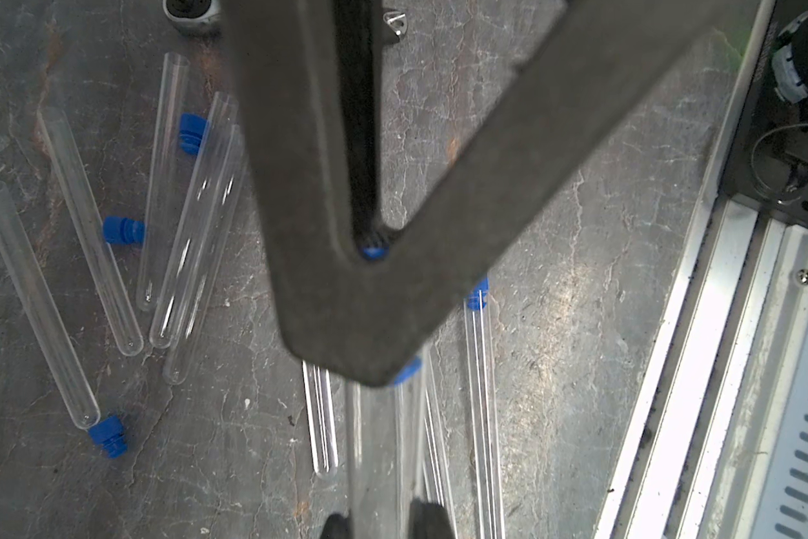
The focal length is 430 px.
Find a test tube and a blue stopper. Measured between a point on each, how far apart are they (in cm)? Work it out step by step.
Test tube: at (61, 145), depth ≈ 26.5 cm
Blue stopper: at (109, 430), depth ≈ 24.2 cm
Offset in the image plane ≈ 16.3 cm
Depth offset = 26.5 - 24.2 = 2.3 cm
Total distance = √(offset in the image plane² + depth offset²) = √(16.3² + 2.3²) = 16.5 cm
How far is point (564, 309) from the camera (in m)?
0.272
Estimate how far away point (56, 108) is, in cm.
27.0
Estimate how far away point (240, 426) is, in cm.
25.6
